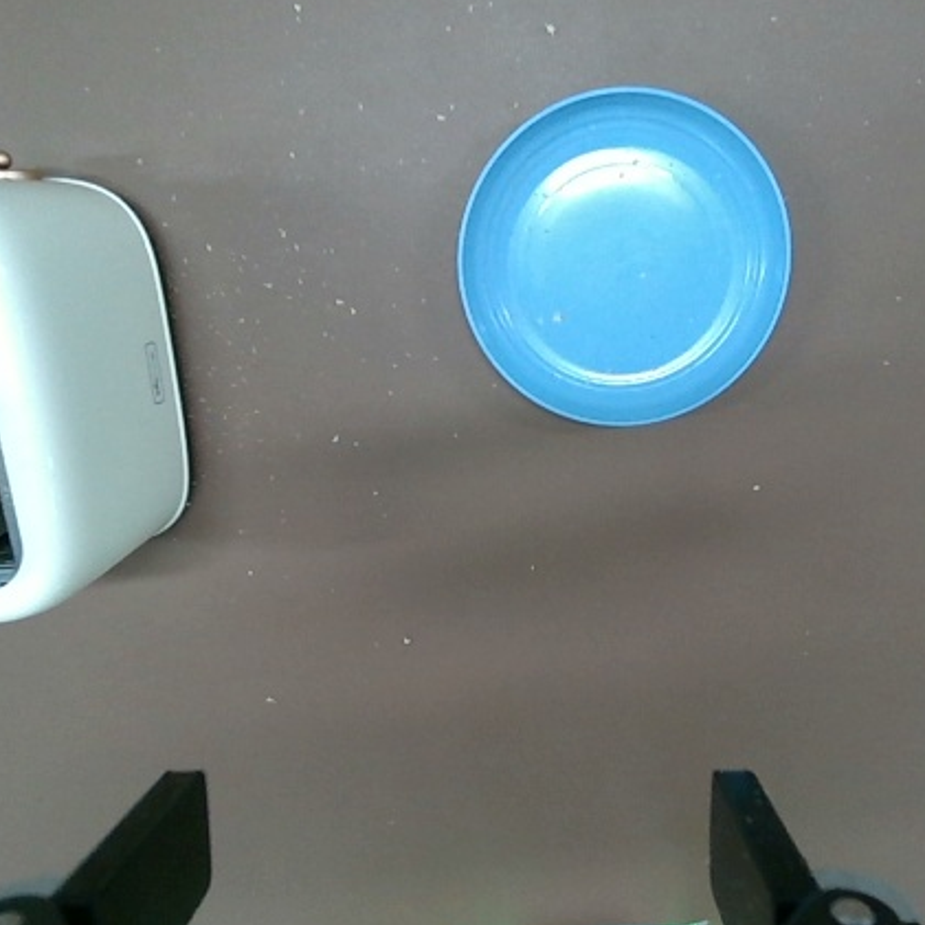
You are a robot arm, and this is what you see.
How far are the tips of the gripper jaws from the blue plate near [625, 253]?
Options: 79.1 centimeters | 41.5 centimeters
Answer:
41.5 centimeters
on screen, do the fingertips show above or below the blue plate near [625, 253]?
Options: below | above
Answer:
below
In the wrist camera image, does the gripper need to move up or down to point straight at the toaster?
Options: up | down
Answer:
up
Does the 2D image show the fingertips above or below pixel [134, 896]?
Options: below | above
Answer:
above
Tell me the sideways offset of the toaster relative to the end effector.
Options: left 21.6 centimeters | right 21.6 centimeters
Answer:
left 21.6 centimeters
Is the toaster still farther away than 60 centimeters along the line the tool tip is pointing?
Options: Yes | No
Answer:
No
